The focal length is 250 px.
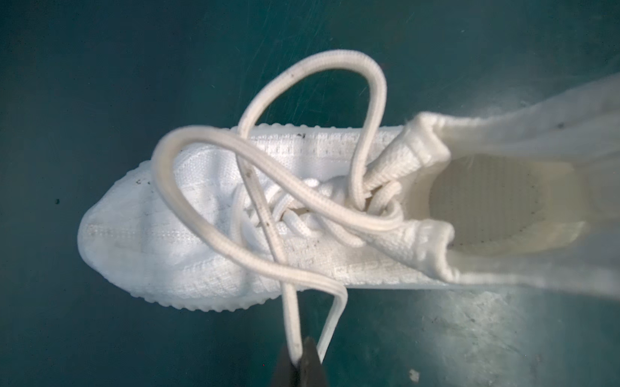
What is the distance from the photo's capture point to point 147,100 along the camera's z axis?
0.554ft

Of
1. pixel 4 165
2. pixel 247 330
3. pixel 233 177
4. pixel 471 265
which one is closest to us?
pixel 471 265

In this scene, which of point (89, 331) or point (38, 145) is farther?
point (38, 145)

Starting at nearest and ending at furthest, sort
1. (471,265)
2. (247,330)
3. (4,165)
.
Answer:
(471,265)
(247,330)
(4,165)

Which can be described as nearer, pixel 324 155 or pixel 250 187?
pixel 250 187

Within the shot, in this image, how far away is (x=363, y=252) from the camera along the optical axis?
10.3 cm

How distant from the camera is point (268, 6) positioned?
0.568ft

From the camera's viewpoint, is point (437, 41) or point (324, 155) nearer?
point (324, 155)

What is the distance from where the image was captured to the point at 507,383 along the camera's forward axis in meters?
0.134

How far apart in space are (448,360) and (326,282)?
94 millimetres

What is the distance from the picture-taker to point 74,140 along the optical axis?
0.168 m

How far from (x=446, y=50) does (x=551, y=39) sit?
57mm

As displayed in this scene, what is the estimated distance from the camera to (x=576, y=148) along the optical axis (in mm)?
74

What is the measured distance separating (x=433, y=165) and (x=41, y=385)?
10.01 inches

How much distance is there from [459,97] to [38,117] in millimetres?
284

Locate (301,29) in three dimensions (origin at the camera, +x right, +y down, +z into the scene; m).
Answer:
(-0.007, -0.100, 0.169)

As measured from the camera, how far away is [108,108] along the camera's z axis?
0.170 m

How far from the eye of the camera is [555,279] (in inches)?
2.78

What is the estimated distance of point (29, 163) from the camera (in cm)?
16.7

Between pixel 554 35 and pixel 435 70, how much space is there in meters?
0.067

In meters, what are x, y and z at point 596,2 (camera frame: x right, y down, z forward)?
(0.163, -0.102, 0.160)

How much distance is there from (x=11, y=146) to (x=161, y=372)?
18.5 cm

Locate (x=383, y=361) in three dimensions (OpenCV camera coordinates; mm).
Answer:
(40, 87, 138)
